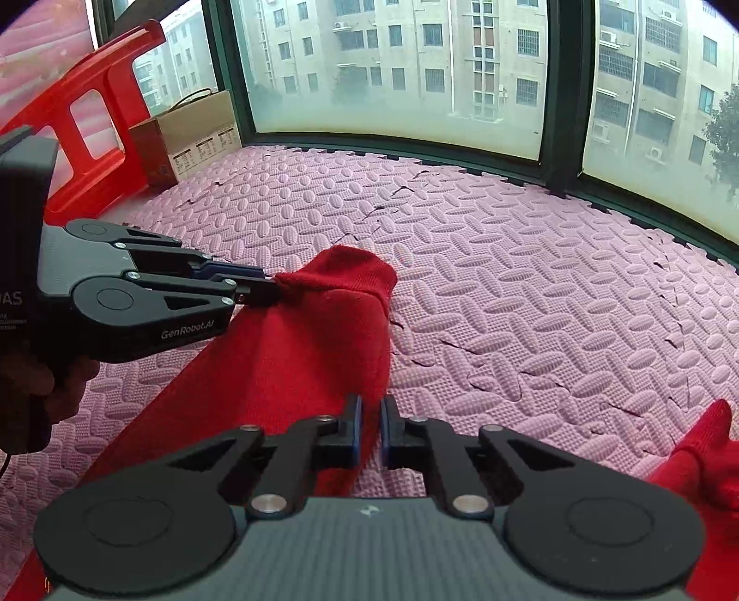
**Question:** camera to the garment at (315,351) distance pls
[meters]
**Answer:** 0.177

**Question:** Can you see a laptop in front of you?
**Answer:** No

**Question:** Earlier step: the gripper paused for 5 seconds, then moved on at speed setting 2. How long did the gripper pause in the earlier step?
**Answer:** 5 seconds

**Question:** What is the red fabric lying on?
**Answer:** A pink textured foam mat

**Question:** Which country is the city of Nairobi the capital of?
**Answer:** Nairobi is the capital of Kenya.

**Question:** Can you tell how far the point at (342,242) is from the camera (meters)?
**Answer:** 0.304

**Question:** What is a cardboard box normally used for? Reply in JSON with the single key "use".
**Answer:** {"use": "storing or shipping items"}

